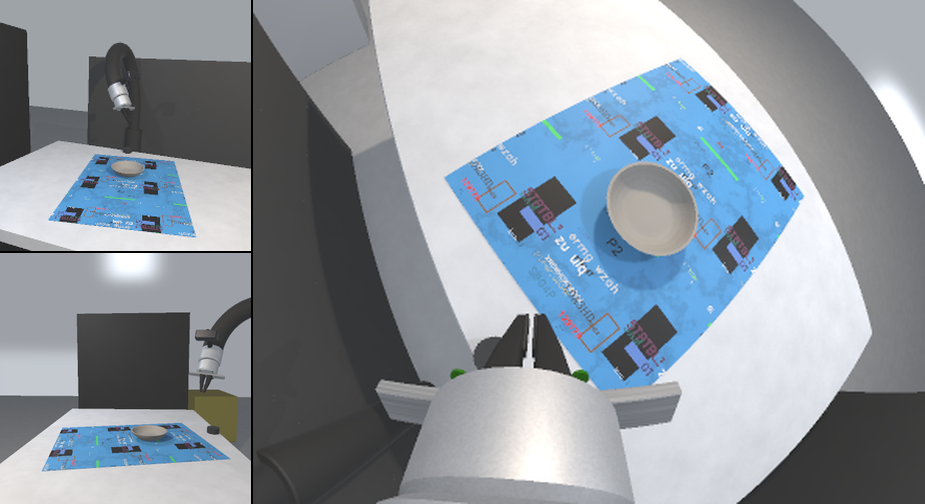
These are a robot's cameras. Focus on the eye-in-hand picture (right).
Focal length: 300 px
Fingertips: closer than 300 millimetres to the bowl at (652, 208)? yes
